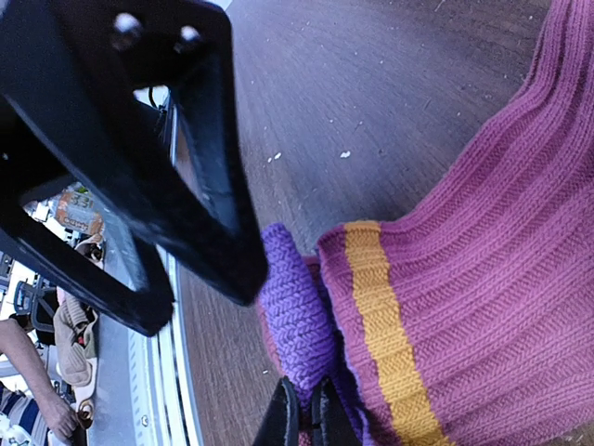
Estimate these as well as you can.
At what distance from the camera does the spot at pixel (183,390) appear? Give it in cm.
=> It's 17.1 cm away.
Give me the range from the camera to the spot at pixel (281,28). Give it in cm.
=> 22.6 cm from the camera.
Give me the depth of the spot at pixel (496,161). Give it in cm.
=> 7.1 cm or so.
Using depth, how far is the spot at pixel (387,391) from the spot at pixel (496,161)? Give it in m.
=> Around 0.064 m, point to point.
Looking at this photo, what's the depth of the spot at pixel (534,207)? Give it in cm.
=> Roughly 6.2 cm.
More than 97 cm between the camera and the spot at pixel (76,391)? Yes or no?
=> no
